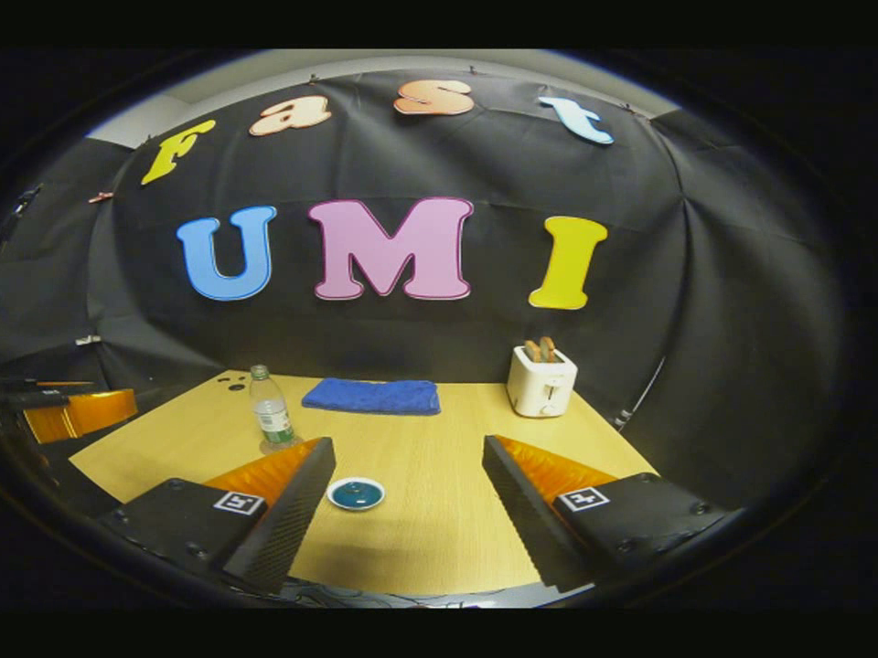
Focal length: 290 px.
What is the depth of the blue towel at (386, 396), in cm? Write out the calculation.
True size ~ 35.4 cm
Endpoints: (307, 394), (437, 398)
Apparent size = sqrt((437 - 307)**2 + (398 - 394)**2) = 130 px
Depth = focal length * true size / apparent size = 290 * 35.4 / 130 = 79.0 cm
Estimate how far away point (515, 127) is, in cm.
54.5
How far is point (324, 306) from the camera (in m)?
0.751
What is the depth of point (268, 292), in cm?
73.9
